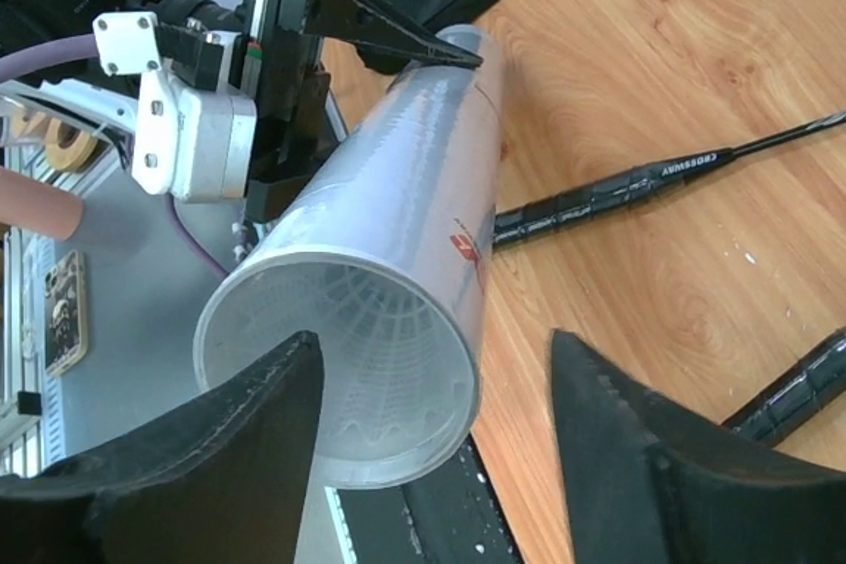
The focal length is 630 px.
(1) Work out how far left or right the tube near x=46, y=55 is from the claw. Use centimetres.
Solution: Left 12.6 cm.
(2) Given the gripper's current pointing direction, how far ahead of the fingertips is the tube near x=46, y=55 (centimetres)?
Solution: 10.8 cm.
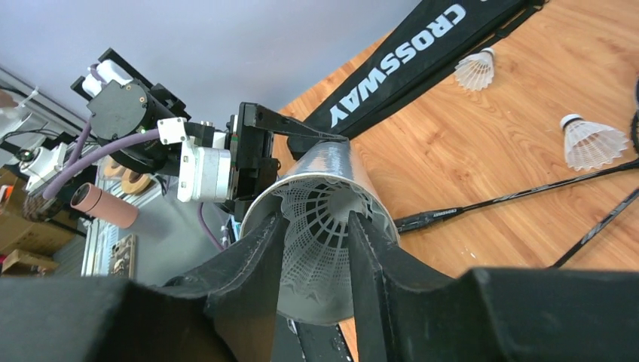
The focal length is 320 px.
(3) Work out how far left or right the tube near x=136, y=139 is from the claw. Use centimetres.
Solution: Left 14.0 cm.
(4) Given the gripper's current pointing direction, how far ahead of the fingertips is the tube near x=136, y=139 (centimetres)?
Solution: 11.0 cm.
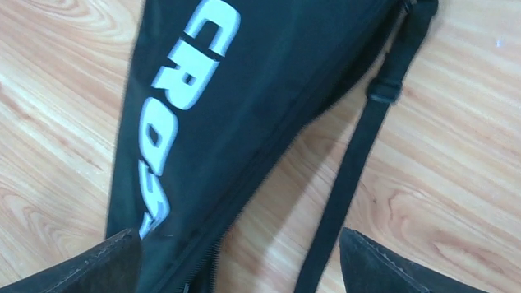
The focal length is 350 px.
(5) Work out how far left or right the black bag strap is from the claw. Use centimetres.
Solution: Right 11.5 cm.
(6) Given the gripper's current pointing direction, how far ahead of the fingertips is the black bag strap (centimetres)?
Solution: 15.2 cm.
